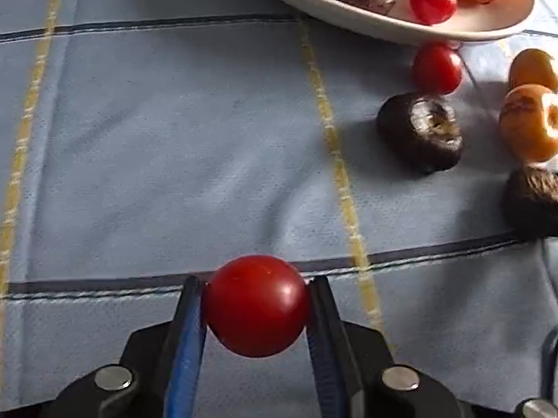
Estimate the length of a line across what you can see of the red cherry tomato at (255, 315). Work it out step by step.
True size ≈ 2.6 cm
Endpoints: (255, 255), (255, 357)
Apparent size = 357 − 255 = 102 px
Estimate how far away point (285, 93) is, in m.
0.25
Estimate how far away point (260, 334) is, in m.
0.11
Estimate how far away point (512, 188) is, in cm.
21.1
